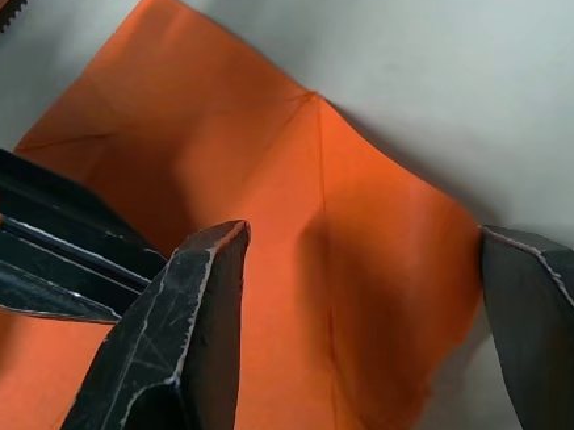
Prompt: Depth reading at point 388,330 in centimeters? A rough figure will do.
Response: 10

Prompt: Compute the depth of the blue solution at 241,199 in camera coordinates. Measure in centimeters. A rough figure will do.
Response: can't see any blue solution

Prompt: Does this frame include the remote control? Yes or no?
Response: no

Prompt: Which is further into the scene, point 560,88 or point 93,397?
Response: point 560,88

